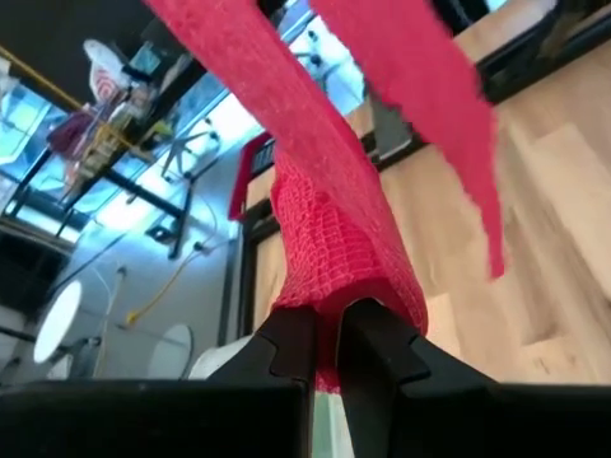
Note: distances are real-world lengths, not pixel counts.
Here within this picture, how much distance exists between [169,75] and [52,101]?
2.061 meters

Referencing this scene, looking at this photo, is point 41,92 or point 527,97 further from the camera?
point 41,92

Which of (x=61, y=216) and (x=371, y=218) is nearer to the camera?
(x=371, y=218)

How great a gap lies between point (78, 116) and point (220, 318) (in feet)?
4.582

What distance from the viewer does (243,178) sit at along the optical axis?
7.548ft

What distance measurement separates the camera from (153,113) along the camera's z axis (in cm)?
190.6

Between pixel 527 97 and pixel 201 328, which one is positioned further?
pixel 201 328

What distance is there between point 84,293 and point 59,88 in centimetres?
180.7

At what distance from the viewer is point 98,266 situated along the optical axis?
12.386 ft

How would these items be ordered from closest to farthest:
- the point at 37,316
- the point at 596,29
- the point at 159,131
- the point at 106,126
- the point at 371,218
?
the point at 371,218
the point at 596,29
the point at 106,126
the point at 159,131
the point at 37,316

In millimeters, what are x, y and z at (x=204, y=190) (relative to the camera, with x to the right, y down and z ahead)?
(-748, -286, 3002)

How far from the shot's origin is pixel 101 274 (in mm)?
3660

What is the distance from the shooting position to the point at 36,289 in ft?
13.356

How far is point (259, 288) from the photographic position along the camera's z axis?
68.1cm

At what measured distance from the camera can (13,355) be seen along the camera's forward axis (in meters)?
3.893

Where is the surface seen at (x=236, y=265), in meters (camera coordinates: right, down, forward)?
(-0.384, 0.200, 2.252)

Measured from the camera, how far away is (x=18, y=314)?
3.963 meters

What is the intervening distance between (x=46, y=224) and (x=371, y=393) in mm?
4851

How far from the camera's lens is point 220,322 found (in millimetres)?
2086

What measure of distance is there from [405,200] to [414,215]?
32mm

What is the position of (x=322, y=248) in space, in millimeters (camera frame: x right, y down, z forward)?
(4, 5, 101)

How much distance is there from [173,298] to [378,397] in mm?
2647

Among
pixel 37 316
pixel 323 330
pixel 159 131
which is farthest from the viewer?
pixel 37 316
